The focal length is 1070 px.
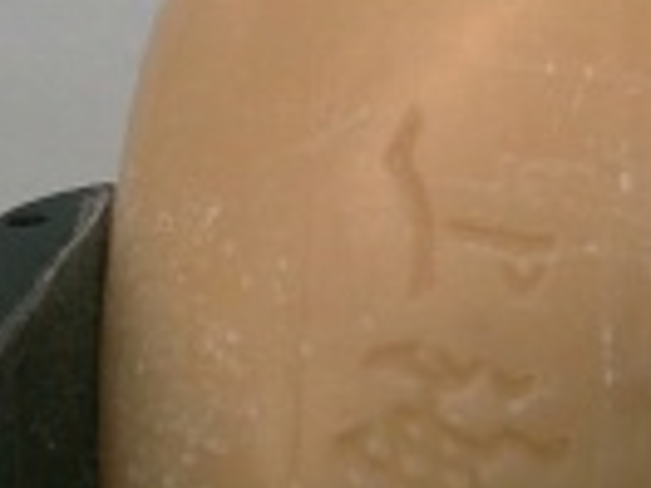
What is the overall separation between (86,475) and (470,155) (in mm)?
41

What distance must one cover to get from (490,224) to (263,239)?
1.7 centimetres

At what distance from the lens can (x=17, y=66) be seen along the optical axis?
16.2 cm

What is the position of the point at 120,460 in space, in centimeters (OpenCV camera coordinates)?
(-1.6, 1.7, 8.4)

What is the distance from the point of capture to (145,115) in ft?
0.296

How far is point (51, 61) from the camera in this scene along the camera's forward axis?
16.2cm

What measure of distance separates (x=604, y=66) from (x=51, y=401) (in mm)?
49

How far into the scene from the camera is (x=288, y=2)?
85mm

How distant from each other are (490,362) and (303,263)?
1.5 centimetres

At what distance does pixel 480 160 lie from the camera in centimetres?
7.8

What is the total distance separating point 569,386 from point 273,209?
0.025 metres

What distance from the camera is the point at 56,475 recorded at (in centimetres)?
8.2

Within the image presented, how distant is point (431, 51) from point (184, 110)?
0.80 inches

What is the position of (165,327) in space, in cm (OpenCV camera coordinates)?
(-1.2, 0.6, 8.2)

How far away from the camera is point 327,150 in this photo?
0.261ft

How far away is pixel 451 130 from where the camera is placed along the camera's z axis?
7.9 cm

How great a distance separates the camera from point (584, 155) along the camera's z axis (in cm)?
8.0

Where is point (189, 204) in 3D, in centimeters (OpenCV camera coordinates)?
(-1.0, -0.3, 8.3)
